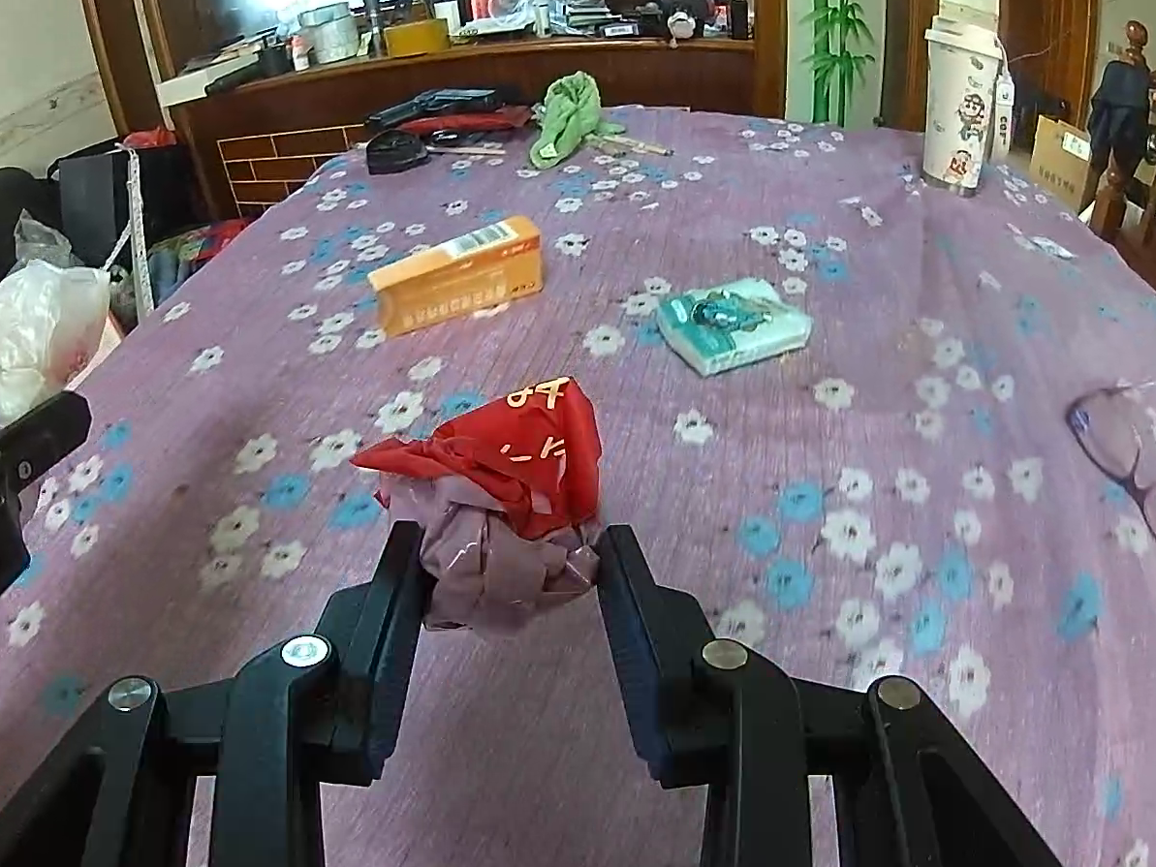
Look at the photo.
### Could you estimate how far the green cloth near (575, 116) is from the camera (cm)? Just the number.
59.4

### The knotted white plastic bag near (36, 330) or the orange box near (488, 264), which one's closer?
knotted white plastic bag

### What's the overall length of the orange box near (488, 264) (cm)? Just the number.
10.1

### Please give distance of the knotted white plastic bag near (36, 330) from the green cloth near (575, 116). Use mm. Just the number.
567

